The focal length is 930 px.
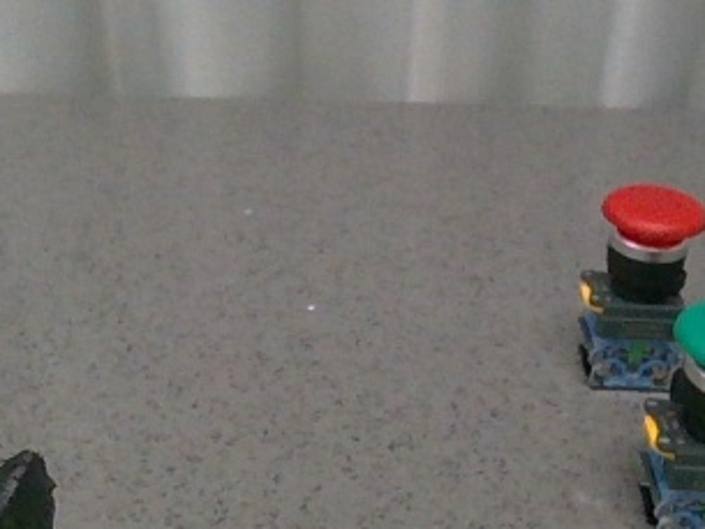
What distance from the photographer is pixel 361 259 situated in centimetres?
45.4

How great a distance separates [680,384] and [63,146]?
42.1 centimetres

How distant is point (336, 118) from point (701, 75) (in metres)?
0.27

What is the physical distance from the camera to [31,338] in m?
0.39

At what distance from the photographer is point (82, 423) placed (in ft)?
1.11

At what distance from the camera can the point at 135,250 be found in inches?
18.01

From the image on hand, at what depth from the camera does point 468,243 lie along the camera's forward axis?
0.47 meters

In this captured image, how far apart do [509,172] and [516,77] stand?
15.0 centimetres

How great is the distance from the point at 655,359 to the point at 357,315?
0.13m

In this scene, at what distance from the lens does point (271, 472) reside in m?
0.32

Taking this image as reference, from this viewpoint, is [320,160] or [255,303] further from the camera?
[320,160]

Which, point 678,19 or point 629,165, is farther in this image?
point 678,19

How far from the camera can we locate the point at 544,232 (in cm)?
48.8

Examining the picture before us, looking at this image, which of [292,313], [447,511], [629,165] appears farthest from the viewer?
[629,165]

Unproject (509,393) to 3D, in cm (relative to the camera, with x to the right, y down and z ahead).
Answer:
(6.2, 5.1, 36.3)

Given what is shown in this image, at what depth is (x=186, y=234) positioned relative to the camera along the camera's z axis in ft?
1.55

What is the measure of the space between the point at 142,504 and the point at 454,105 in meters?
0.43

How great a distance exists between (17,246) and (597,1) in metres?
0.42

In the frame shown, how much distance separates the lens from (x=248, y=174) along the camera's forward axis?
1.774ft

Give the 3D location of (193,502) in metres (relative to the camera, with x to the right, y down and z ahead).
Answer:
(-0.053, 0.079, 0.305)

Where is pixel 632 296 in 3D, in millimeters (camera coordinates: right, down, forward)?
(106, 12, 352)

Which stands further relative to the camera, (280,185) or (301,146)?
(301,146)

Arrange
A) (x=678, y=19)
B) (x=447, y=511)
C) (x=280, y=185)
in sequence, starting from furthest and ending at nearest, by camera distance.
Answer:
(x=678, y=19) → (x=280, y=185) → (x=447, y=511)
